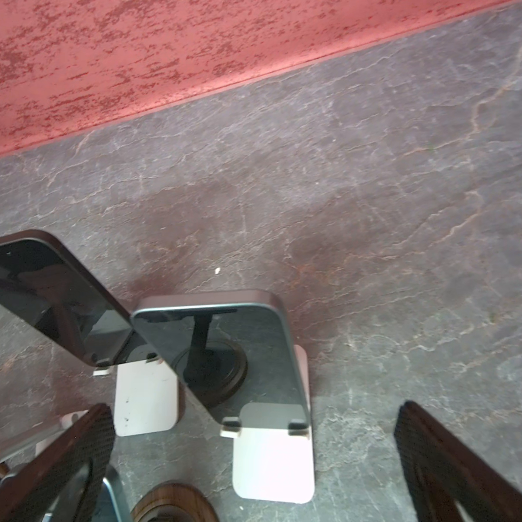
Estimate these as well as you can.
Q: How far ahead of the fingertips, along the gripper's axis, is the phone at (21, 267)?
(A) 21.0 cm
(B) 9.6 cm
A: (B)
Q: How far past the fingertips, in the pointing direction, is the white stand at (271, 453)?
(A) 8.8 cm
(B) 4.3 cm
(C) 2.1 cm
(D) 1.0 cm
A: (A)
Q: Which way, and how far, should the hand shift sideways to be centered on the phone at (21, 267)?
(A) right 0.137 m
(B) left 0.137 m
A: (B)
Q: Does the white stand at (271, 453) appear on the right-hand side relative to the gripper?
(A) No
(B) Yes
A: (B)
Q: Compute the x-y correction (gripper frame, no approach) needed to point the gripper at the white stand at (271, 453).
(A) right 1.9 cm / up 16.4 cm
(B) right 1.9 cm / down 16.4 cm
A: (B)
